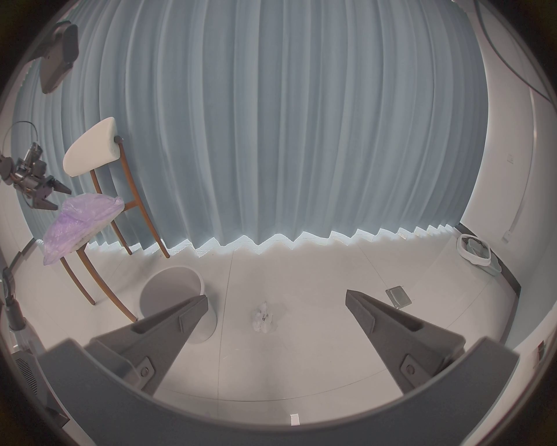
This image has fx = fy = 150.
| the surface at (251, 321) compared to the surface at (375, 268), nearer | the surface at (251, 321) |
| straight-line distance the surface at (251, 321) to the surface at (253, 207) | 51.7 cm |
| the surface at (265, 236) depth value | 89.1 cm |
| the surface at (253, 207) camera distance | 74.6 cm |
| point-to-point distance the surface at (265, 236)–the surface at (230, 97) | 73.5 cm |
